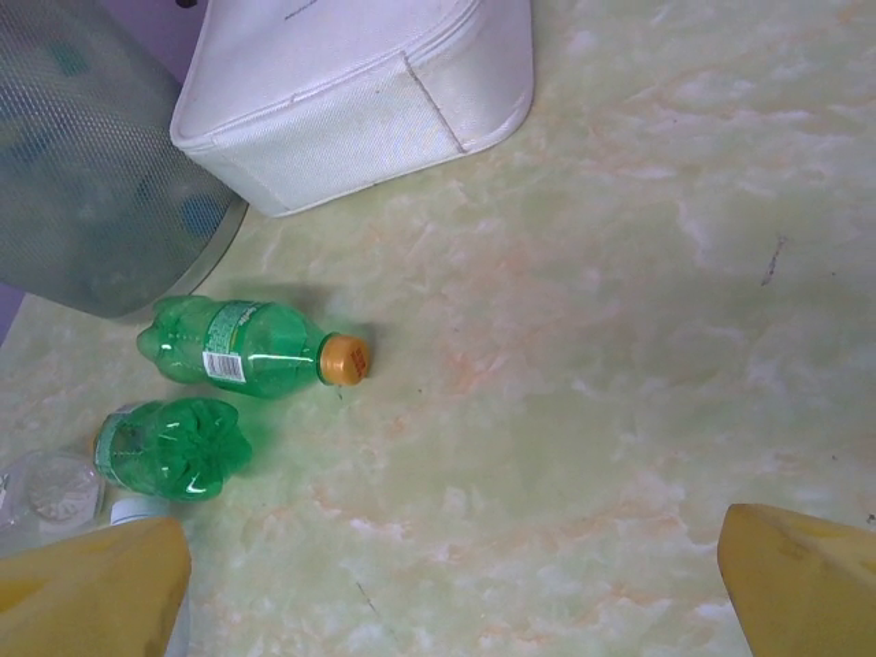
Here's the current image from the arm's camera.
<question>If I stand where the camera is, which way do I move my hand to go from the white cap at (138, 507) to the orange cap at (345, 359), left or right?</question>
<answer>right</answer>
<question>Which side of the white cap at (138, 507), right or left from the camera's view, is nearer to the orange cap at (345, 359) for a hand to reach in?</question>
<answer>right</answer>
<question>Should a rope on the orange-capped green plastic bottle at (251, 348) be pulled leftwards to centre it in the frame?</question>
<answer>no</answer>
